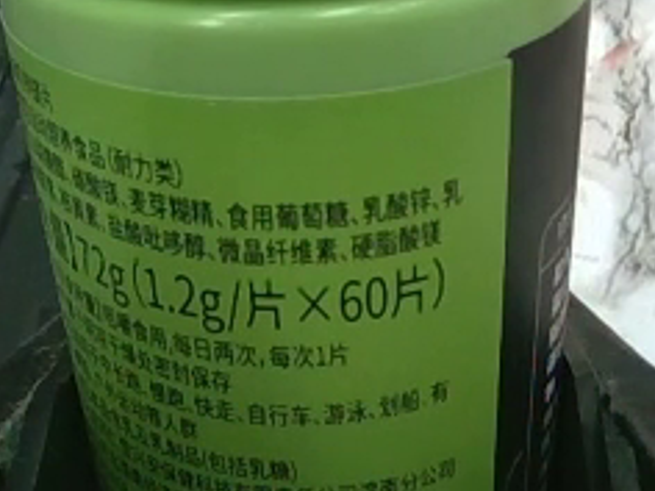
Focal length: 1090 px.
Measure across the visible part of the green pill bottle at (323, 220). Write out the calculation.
Real size ~ 4.3 cm
Edges: (45, 220), (570, 220)
Size in pixels = 570 - 45 = 525 px
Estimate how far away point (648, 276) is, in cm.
31.7
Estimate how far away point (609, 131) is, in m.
0.332
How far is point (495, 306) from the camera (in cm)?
8.7
